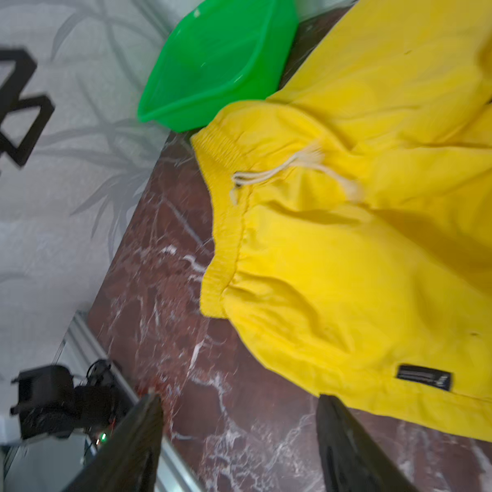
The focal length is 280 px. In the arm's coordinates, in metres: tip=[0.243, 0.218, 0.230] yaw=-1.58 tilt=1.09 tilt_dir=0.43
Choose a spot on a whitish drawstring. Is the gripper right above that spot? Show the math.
Whitish drawstring: at (308, 158)
Spot straight below the gripper: (389, 401)
Error right in the image ≈ -0.030 m
Error up in the image ≈ 0.248 m
Image right, in the arm's axes = (cos(yaw), sin(yaw)) = (cos(-1.58), sin(-1.58)) = (-0.009, -1.000)
Image up, in the arm's axes = (-sin(yaw), cos(yaw)) = (1.000, -0.009)
Move = error right × image right + error up × image up = -0.030 × (-0.009, -1.000) + 0.248 × (1.000, -0.009) = (0.248, 0.028) m
New position = tip + move = (0.243, 0.218) + (0.248, 0.028) = (0.491, 0.246) m
Distance to move = √(0.248² + 0.028²) = 0.250 m
Lined up (within 0.02 m)? 0.250 ≥ 0.02, so no
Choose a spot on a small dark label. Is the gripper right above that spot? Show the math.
Small dark label: at (436, 378)
Spot straight below the gripper: (389, 401)
Error right in the image ≈ 0.039 m
Error up in the image ≈ 0.016 m
Image right, in the arm's axes = (cos(yaw), sin(yaw)) = (cos(-1.58), sin(-1.58)) = (-0.009, -1.000)
Image up, in the arm's axes = (-sin(yaw), cos(yaw)) = (1.000, -0.009)
Move = error right × image right + error up × image up = 0.039 × (-0.009, -1.000) + 0.016 × (1.000, -0.009) = (0.016, -0.039) m
New position = tip + move = (0.243, 0.218) + (0.016, -0.039) = (0.259, 0.179) m
Distance to move = √(0.016² + (-0.039)²) = 0.042 m
Lined up (within 0.02 m)? 0.042 ≥ 0.02, so no
